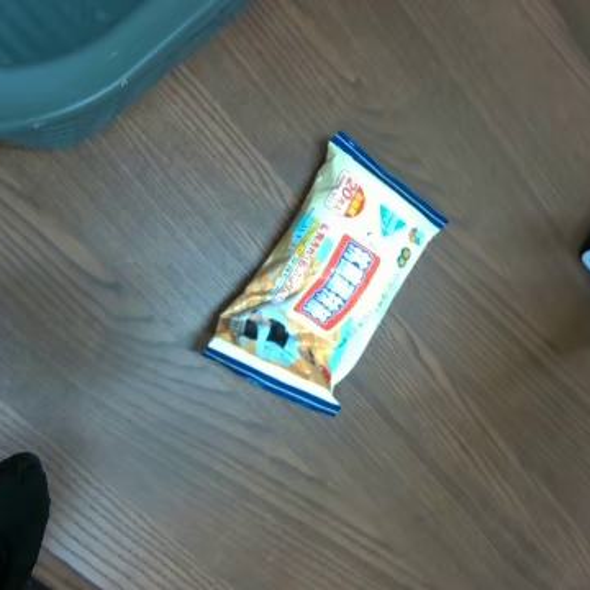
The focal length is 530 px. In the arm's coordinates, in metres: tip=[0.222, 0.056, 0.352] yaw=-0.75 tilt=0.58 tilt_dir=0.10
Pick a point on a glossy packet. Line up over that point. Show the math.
Glossy packet: at (299, 325)
Where the gripper would land: (137, 325)
Gap right in the picture: about 0.129 m
Gap up in the picture: about -0.001 m
Picture right, in the arm's axes = (cos(yaw), sin(yaw)) = (cos(-0.75), sin(-0.75)) = (0.732, -0.682)
Picture up, in the arm's axes = (-sin(yaw), cos(yaw)) = (0.682, 0.732)
Move = gap right * picture right + gap up * picture up = 0.129 * (0.732, -0.682) + (-0.001) * (0.682, 0.732) = (0.094, -0.089) m
Goal = tip + move = (0.222, 0.056) + (0.094, -0.089) = (0.316, -0.033) m
Distance to move = sqrt(0.094^2 + (-0.089)^2) = 0.129 m
Lined up already (within 0.02 m)? 0.129 >= 0.02, so no
